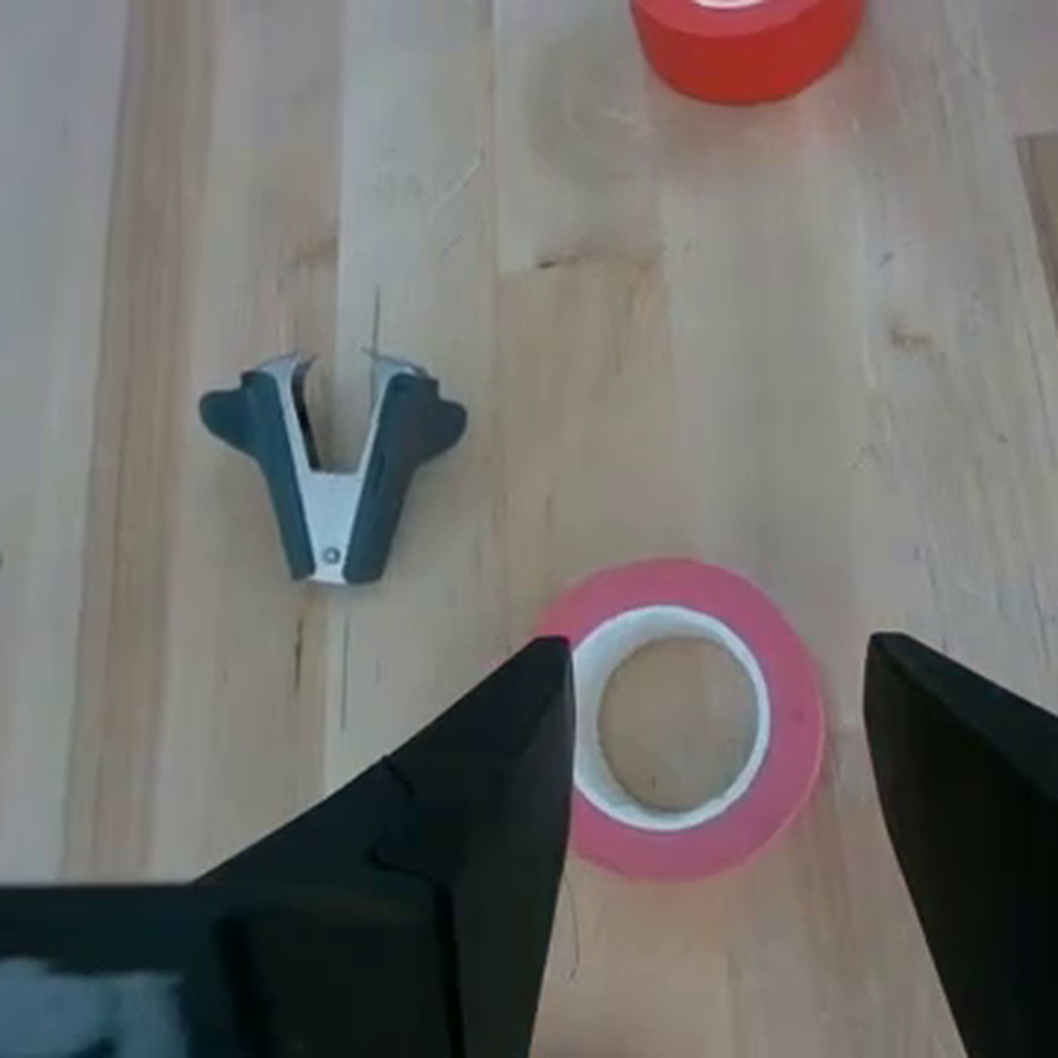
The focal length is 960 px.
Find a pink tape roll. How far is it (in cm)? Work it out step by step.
Pixel: (650, 601)
Endpoints: (663, 561), (714, 871)
Span in the image = sqrt((714 - 663)^2 + (871 - 561)^2) = 314 px
Actual span: about 6.0 cm
Distance = focal length * actual span / span in the image = 960 * 6.0 / 314 = 18.3 cm
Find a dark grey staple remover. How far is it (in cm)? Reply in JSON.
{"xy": [339, 504], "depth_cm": 22.2}
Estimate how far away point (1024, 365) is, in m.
0.214
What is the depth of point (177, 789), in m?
0.228
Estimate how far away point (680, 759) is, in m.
0.206
